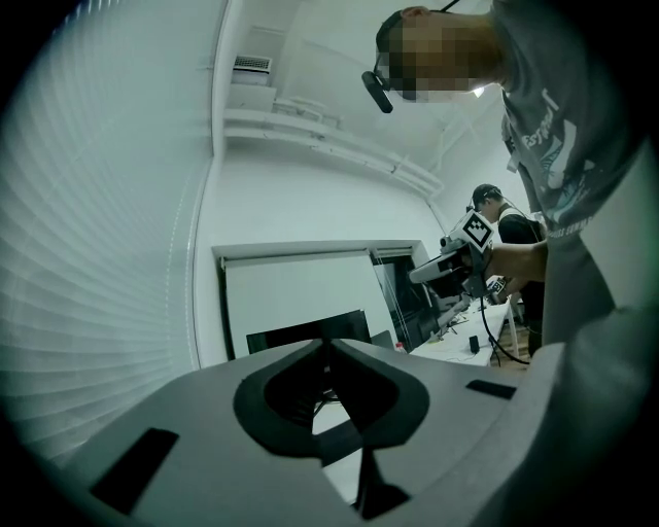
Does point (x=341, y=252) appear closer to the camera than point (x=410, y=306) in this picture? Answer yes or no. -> yes
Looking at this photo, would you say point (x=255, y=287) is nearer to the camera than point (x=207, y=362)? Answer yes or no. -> no
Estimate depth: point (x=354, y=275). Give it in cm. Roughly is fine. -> ~140 cm
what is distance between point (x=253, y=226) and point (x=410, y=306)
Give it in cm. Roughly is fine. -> ~186 cm
